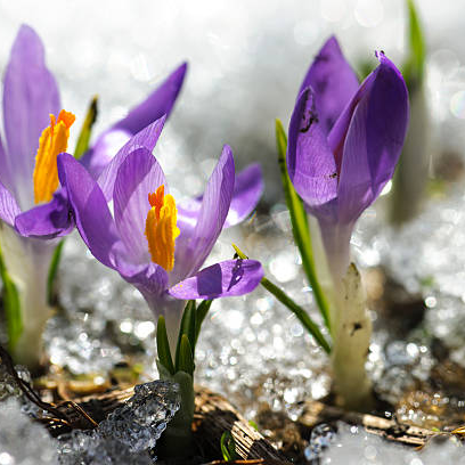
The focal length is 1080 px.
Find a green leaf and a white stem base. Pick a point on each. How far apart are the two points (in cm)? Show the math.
Green leaf: pixel (301, 225), depth ≈ 27.2 cm
White stem base: pixel (29, 290), depth ≈ 27.7 cm
Offset across the image ≈ 7.1 cm
Depth offset = 27.7 − 27.2 = 0.5 cm
Distance = √(offset across the image² + depth offset²) = √(7.1² + 0.5²) = 7.1 cm
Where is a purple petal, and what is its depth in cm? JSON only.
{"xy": [27, 107], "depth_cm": 27.3}
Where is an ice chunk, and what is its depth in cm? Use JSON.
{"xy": [143, 415], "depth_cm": 24.2}
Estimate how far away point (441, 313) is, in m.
0.317
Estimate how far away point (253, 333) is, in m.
0.305
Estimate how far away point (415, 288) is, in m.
0.332
